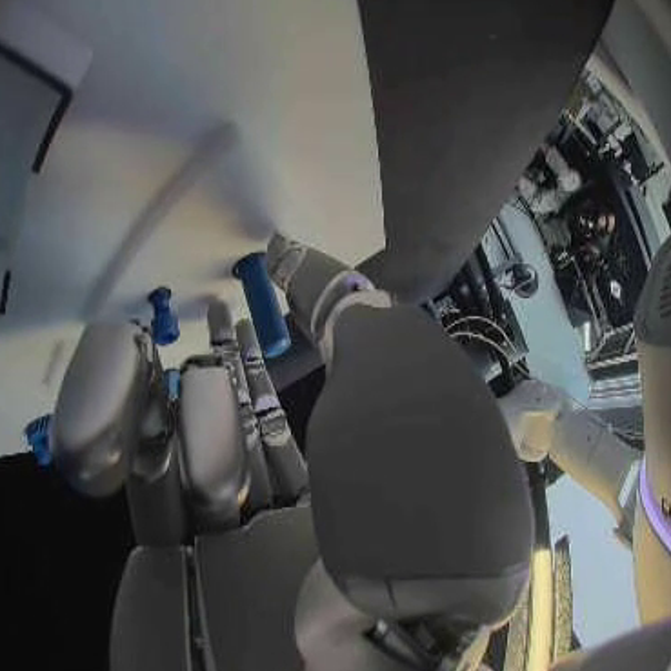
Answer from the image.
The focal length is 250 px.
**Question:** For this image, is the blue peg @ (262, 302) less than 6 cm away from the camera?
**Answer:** no

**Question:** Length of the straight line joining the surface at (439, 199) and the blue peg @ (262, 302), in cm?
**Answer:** About 16.3 cm, straight-line.

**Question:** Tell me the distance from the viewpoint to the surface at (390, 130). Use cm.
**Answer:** Its depth is about 10.5 cm.

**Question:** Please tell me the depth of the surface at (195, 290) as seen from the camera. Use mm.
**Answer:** Looks like 118 mm.

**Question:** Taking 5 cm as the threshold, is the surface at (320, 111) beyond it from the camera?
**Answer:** yes

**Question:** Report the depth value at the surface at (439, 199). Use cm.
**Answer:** The depth is 18.8 cm.

